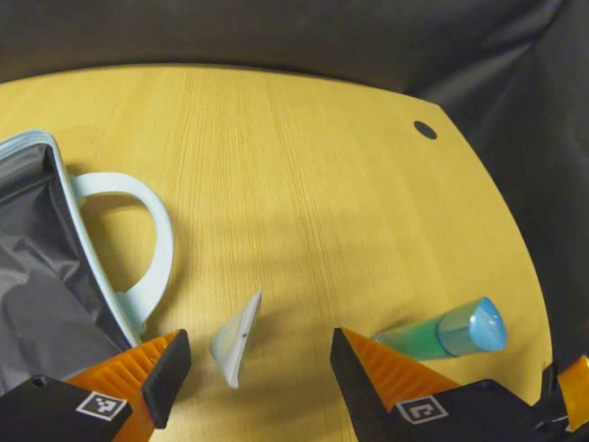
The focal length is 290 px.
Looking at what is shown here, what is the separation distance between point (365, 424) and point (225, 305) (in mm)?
178

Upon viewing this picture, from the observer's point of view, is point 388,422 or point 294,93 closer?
point 388,422

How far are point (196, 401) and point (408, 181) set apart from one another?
0.395 metres

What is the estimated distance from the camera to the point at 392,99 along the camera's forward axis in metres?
0.528

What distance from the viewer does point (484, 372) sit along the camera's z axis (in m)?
0.260

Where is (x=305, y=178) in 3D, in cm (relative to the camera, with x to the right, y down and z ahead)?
(1.4, -5.7, 33.7)

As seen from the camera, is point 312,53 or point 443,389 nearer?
point 443,389

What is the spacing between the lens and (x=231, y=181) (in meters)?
0.307

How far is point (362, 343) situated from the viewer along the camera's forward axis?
12.2 centimetres

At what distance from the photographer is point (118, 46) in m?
0.334

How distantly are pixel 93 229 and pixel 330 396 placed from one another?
0.941 ft

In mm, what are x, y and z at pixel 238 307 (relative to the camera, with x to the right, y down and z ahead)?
(-48, 86, 236)

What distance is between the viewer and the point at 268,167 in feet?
1.085

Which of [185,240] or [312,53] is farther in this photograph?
[312,53]

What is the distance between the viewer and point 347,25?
1.245 ft

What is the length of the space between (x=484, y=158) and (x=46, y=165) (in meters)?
0.755

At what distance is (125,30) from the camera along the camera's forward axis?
30.8 centimetres
